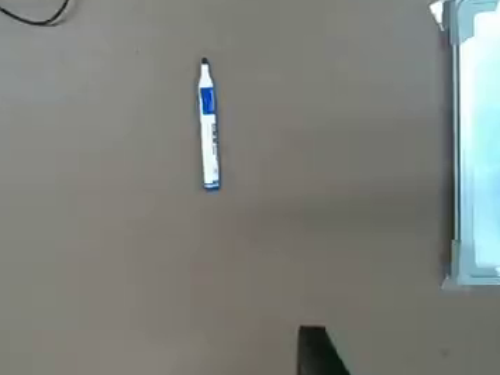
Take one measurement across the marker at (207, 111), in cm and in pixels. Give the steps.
Real size ~ 13.7 cm
Edges: (205, 58), (212, 190)
Size in the image = sqrt((212 - 205)**2 + (190 - 58)**2) = 132 px
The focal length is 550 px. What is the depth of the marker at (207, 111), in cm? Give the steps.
Depth = focal length * real size / size in the image = 550 * 13.7 / 132 = 57.1 cm
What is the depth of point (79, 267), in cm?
59.9
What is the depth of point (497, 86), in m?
0.546
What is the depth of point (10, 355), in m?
0.615
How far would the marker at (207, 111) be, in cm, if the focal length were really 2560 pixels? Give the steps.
Depth = focal length * real size / size in the image = 2560 * 13.7 / 132 = 265.7 cm
